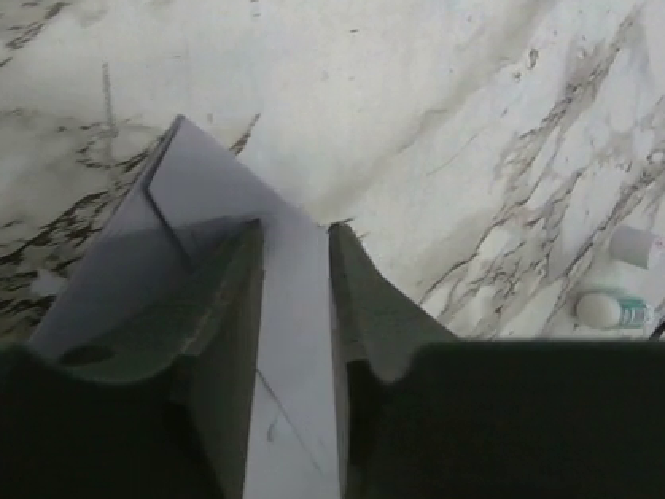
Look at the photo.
1. Is the small white bottle at pixel (x=602, y=309) found on the right side of the jaws from the camera's view?
Yes
2. What advance is still needed to bring the fingertips level with the small white bottle at pixel (x=602, y=309), in cm?
6.4 cm
